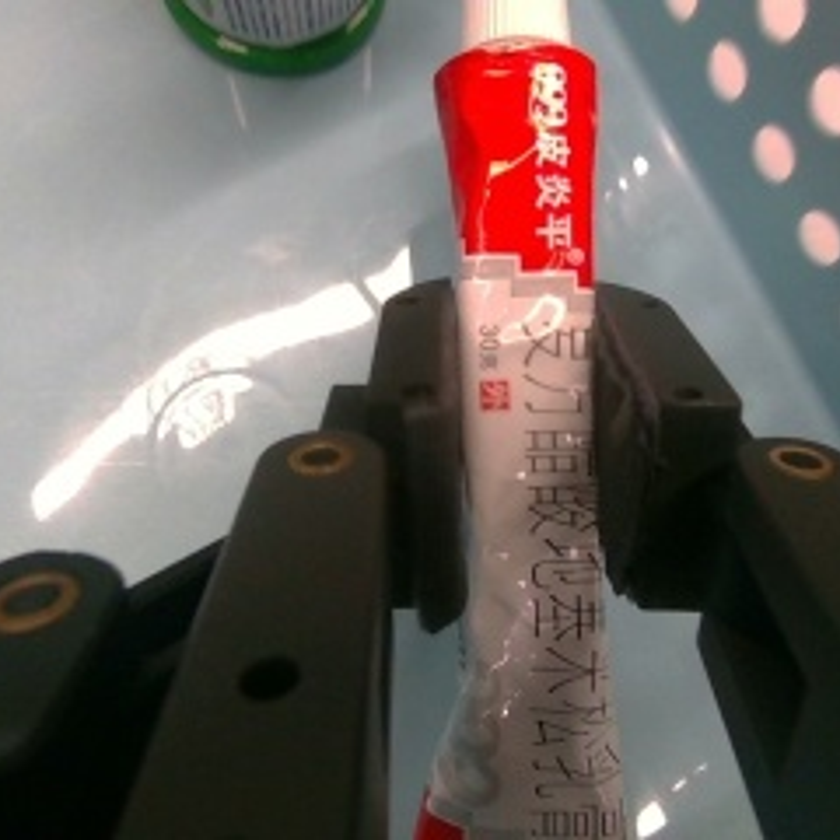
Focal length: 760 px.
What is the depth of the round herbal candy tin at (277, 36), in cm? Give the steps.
Real span: about 2.9 cm
Edge pixels: (190, 36), (365, 36)
Span in the image = 365 - 190 = 175 px
Depth = focal length * real span / span in the image = 760 * 2.9 / 175 = 12.6 cm
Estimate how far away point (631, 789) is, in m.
0.13
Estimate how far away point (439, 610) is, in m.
0.09
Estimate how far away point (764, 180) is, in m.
0.12
